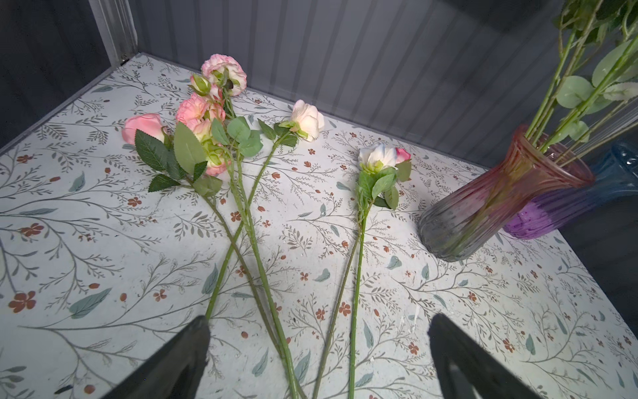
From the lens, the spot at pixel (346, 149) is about 51.6 centimetres away.
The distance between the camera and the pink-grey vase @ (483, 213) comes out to 33.3 centimetres.
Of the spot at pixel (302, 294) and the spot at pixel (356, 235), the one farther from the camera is the spot at pixel (356, 235).
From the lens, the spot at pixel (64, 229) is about 25.4 centimetres away.
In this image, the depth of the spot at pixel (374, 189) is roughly 40.1 centimetres.
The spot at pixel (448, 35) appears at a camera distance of 48.1 centimetres.
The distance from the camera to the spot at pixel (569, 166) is 29.3 centimetres.
